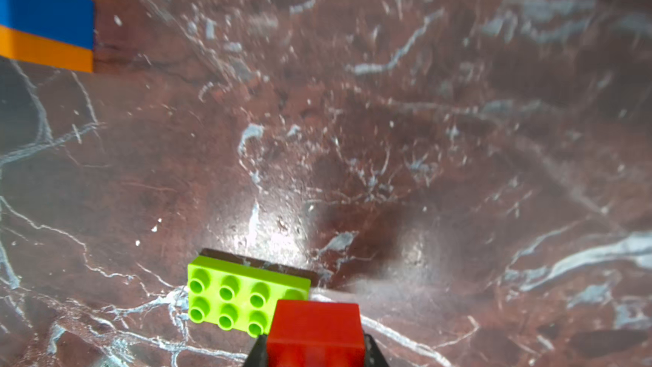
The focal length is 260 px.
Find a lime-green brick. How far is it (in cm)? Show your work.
Location: (234, 294)
Opposite edges: (237, 329), (251, 267)
Span in pixels = √((251 - 237)² + (329 - 267)²) = 64 px
Actual span ≈ 3.3 cm
Depth = focal length × actual span / span in pixels = 260 × 3.3 / 64 = 13.4 cm
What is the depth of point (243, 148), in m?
0.120
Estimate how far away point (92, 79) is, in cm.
12.3
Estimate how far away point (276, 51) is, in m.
0.107
